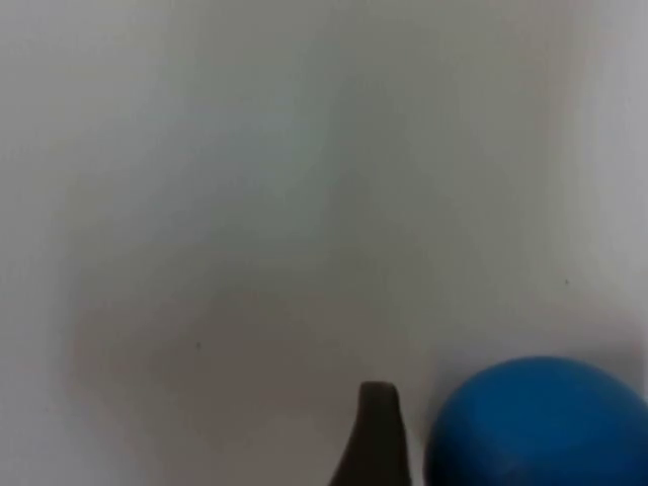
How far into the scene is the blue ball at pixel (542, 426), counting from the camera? 104 mm
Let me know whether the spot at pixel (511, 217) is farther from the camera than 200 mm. No
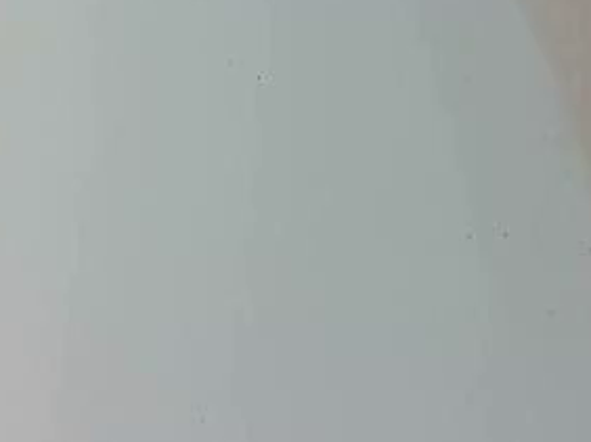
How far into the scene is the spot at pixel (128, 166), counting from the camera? 494 mm
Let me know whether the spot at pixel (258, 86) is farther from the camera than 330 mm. Yes
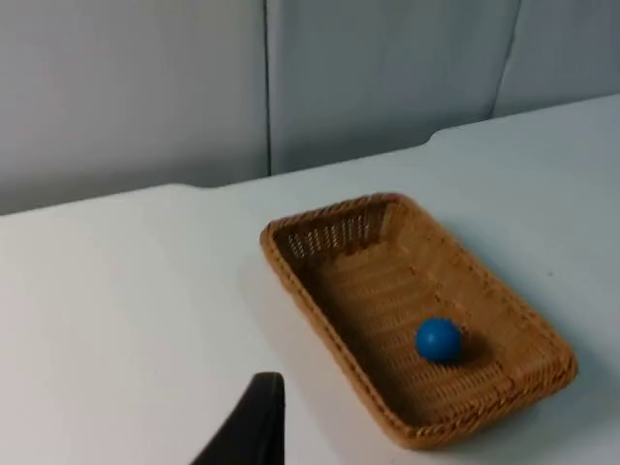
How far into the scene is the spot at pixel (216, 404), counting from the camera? 536 mm
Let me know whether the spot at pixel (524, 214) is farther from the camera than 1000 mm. No
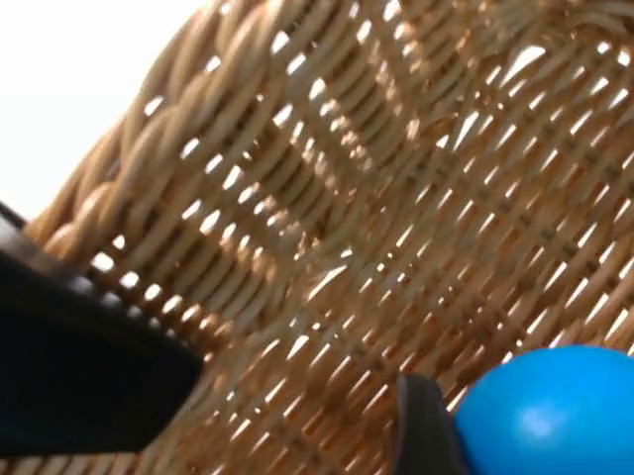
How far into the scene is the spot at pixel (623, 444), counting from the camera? 94 mm
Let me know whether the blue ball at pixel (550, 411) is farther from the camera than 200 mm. No
